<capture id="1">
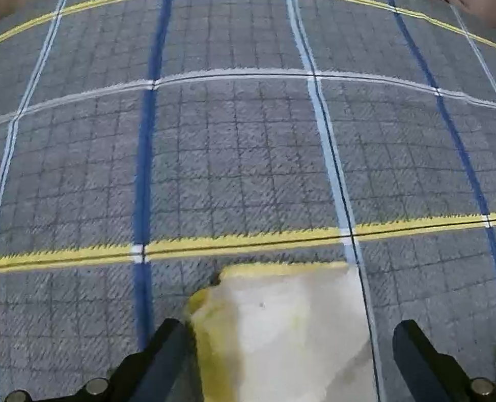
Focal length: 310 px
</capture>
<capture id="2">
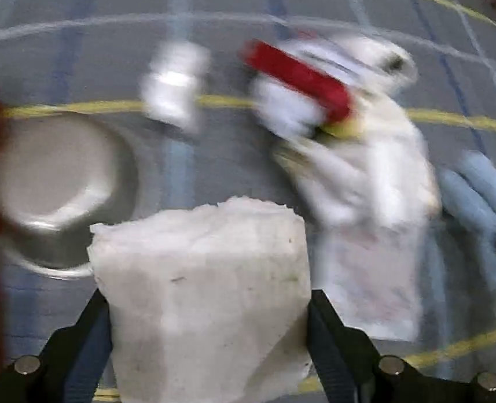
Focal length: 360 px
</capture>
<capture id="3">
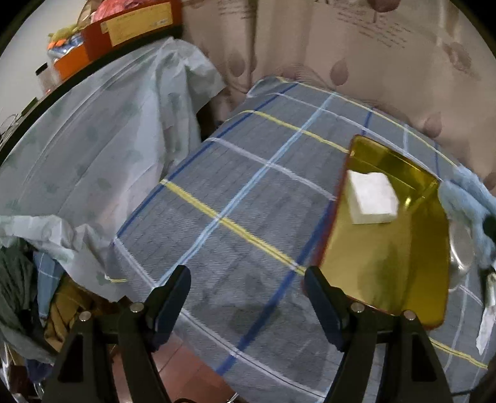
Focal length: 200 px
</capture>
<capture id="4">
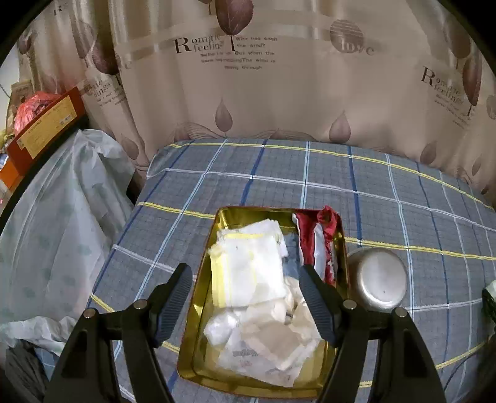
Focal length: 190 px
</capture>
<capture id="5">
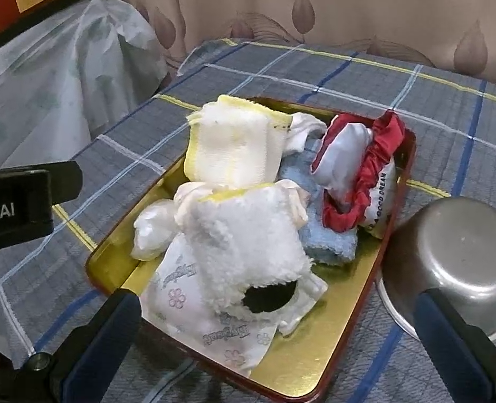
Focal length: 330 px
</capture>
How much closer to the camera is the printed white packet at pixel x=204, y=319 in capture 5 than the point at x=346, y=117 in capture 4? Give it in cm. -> 14.3 cm
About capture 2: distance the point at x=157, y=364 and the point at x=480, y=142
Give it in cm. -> around 38.3 cm
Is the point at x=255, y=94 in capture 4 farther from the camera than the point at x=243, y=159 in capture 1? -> yes
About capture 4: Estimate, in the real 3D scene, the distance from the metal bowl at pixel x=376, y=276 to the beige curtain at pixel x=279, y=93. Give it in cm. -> around 38.5 cm
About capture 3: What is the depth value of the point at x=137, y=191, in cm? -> around 61.1 cm
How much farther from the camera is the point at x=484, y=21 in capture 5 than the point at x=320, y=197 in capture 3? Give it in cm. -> 6.0 cm
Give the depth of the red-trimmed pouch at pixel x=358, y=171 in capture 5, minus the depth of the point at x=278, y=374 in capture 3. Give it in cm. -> 9.2 cm
